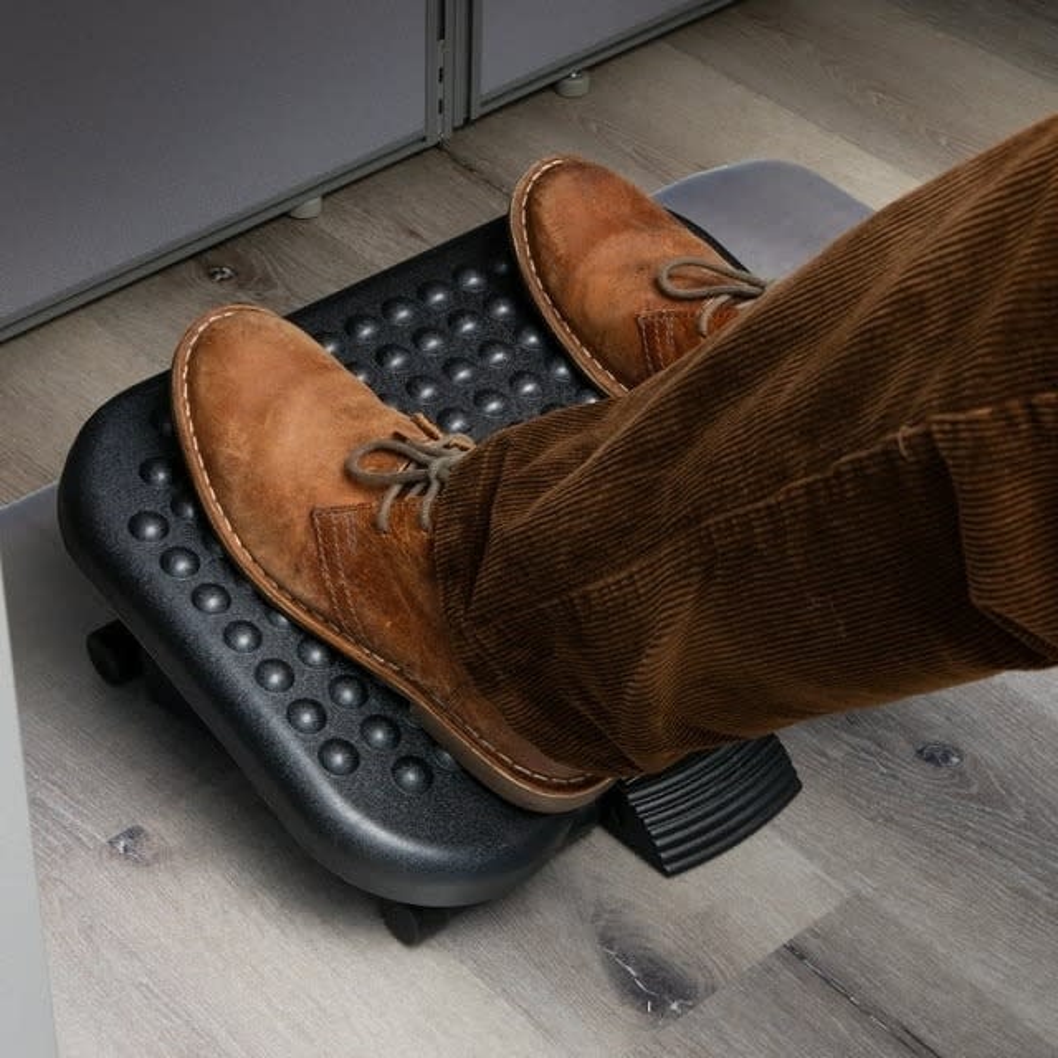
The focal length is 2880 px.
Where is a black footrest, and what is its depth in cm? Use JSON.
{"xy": [321, 695], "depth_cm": 130.1}
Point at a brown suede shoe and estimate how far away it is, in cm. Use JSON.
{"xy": [341, 524], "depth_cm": 128.6}
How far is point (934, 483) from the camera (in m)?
1.008
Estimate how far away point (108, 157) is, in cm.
158.2
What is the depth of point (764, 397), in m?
1.063
